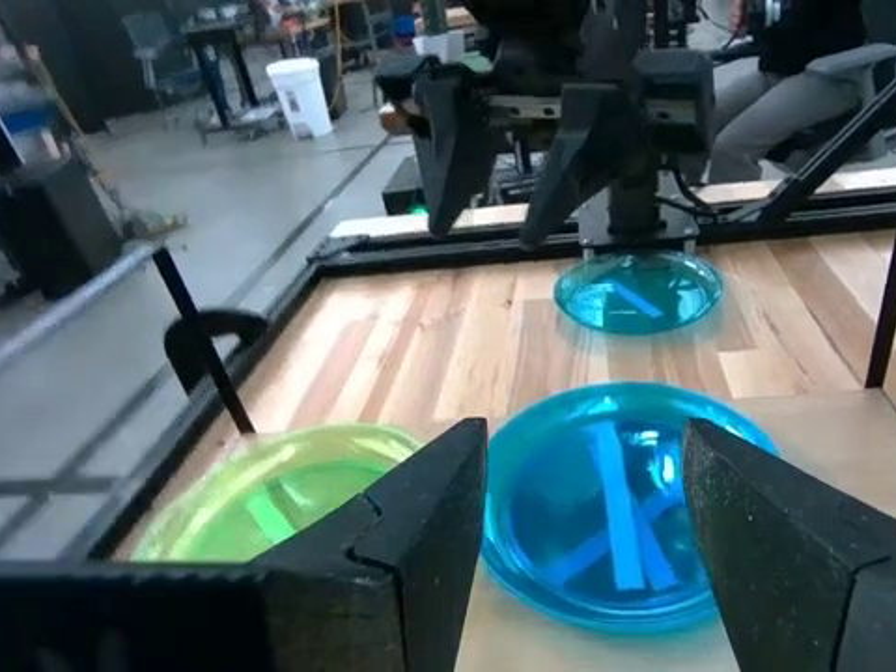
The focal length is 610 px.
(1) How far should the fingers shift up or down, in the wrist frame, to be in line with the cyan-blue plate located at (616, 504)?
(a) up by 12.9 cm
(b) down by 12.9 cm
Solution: (b) down by 12.9 cm
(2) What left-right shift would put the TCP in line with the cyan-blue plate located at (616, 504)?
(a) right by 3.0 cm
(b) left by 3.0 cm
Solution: (a) right by 3.0 cm
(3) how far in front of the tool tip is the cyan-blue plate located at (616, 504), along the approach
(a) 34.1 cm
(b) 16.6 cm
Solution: (b) 16.6 cm
